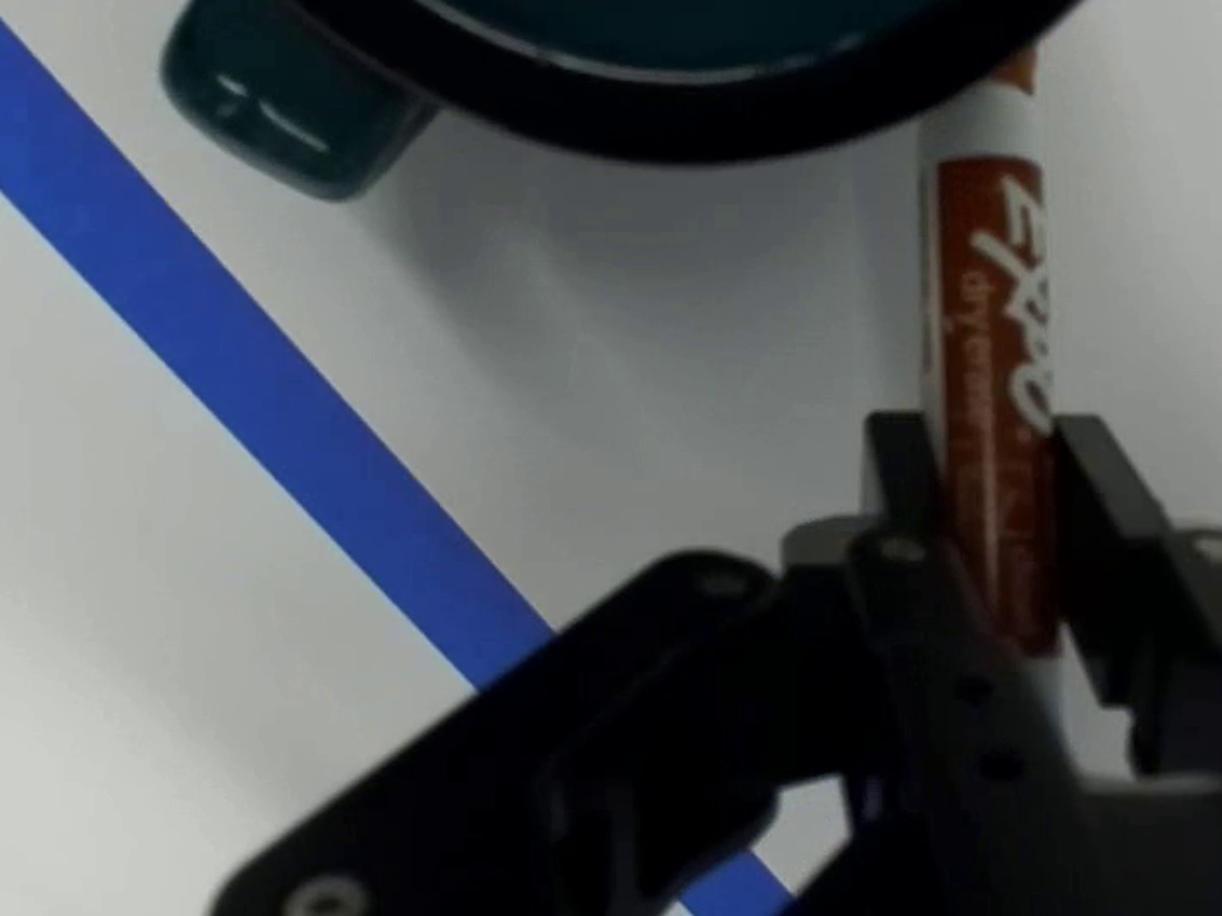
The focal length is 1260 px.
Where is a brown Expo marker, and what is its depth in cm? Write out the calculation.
Position in the image: (990, 289)
Edges: (927, 355), (1051, 352)
Apparent size = sqrt((1051 - 927)^2 + (355 - 352)^2) = 124 px
Actual size ≈ 1.6 cm
Distance = focal length * actual size / apparent size = 1260 * 1.6 / 124 = 16.3 cm
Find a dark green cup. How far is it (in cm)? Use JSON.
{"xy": [674, 109], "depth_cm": 12.4}
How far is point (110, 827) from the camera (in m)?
0.297
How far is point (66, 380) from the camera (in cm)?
24.4
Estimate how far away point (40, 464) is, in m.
0.253
